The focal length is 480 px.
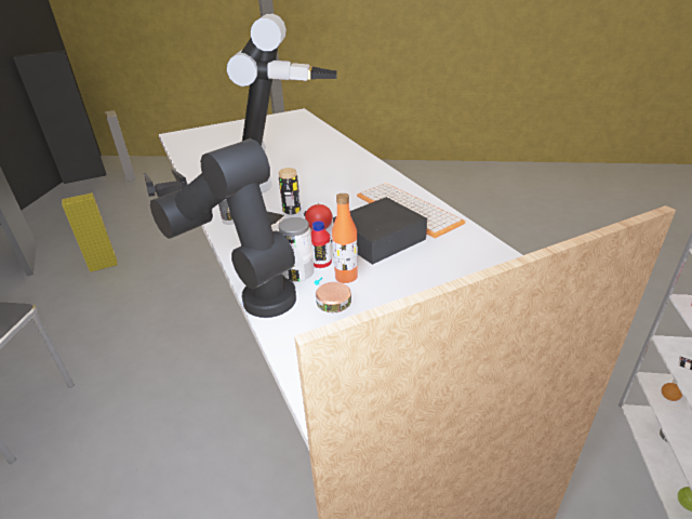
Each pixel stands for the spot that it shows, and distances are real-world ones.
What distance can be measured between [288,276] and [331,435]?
528mm

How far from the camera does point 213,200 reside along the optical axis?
1.04 metres

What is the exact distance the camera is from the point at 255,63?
1.42 m

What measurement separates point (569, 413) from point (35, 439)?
200.4 cm

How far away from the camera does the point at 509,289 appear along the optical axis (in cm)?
77.9

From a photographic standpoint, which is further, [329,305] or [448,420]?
[329,305]

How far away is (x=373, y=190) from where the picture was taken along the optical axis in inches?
63.21

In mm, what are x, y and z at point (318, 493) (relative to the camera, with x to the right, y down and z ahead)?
(-48, 406, 827)

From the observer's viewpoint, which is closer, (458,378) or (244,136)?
(458,378)

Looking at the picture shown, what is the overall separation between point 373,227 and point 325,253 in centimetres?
15.2

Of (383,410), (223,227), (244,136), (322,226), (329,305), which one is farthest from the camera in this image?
(244,136)

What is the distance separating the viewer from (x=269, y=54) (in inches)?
55.99

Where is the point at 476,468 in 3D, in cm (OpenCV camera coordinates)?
(29.0, 46.5, 106.1)

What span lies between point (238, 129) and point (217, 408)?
126.5 cm

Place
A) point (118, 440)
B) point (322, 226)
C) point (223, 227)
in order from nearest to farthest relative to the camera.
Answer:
point (322, 226) < point (223, 227) < point (118, 440)

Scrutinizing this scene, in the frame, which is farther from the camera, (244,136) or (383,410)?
(244,136)

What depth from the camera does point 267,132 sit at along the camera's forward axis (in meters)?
2.19

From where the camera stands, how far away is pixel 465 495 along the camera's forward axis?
3.634 feet

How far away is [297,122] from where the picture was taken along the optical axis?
7.509ft

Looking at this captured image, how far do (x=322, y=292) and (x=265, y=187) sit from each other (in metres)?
0.67

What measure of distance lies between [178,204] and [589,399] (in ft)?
3.52

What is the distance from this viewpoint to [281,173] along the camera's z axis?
4.756ft

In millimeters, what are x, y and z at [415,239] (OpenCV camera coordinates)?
(195, -56, 1336)
